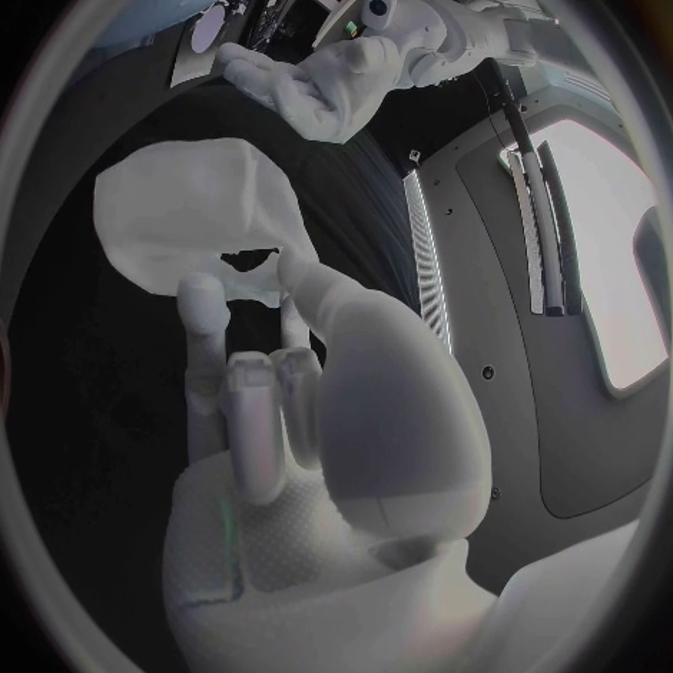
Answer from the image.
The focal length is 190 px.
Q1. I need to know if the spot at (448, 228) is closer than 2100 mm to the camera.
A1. yes

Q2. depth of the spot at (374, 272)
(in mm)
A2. 1059 mm

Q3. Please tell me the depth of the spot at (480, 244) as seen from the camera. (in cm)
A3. 129 cm

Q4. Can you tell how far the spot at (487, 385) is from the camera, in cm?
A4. 99 cm

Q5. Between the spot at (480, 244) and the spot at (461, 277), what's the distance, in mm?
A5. 302 mm

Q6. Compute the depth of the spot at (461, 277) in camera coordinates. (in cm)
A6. 135 cm

